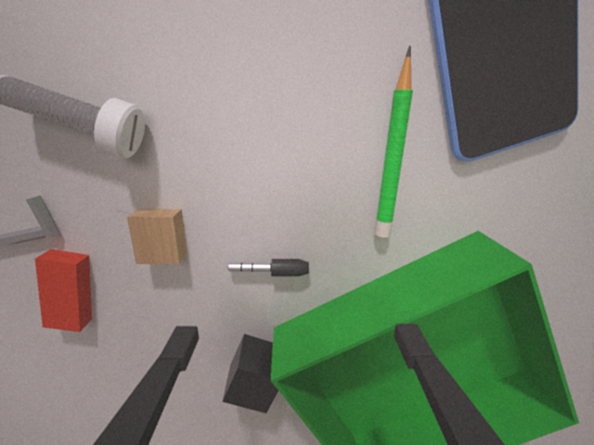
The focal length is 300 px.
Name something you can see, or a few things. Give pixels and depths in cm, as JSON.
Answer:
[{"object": "bolt", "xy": [111, 121], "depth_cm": 15.2}, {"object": "pen", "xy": [394, 149], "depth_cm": 18.0}, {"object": "phone", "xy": [506, 71], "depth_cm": 16.9}, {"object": "tray", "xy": [463, 335], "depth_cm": 24.0}, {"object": "block", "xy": [158, 235], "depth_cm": 18.8}, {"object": "plug", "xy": [276, 267], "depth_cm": 20.4}]

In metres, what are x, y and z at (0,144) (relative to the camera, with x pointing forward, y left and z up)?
(0.182, 0.179, 0.047)

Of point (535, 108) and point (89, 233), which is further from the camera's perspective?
point (89, 233)

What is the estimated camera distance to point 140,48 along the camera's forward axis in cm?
16.7

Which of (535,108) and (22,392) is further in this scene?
(22,392)

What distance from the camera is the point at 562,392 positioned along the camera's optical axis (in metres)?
0.206

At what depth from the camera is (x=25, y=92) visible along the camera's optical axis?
0.154 metres

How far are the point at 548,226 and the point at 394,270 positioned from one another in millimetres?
111

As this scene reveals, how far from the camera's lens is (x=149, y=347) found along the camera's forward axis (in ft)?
0.781

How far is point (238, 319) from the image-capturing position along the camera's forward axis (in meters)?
0.232

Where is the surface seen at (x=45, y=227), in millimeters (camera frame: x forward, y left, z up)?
(193, 161, -3)

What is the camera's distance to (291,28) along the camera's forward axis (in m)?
0.165

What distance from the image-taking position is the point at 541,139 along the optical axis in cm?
19.1

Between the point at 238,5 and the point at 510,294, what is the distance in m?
0.248

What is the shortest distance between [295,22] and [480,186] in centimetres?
15.4

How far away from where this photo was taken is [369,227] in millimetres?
209

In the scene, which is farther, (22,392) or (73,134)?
(22,392)

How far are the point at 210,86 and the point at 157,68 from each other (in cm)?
3.0
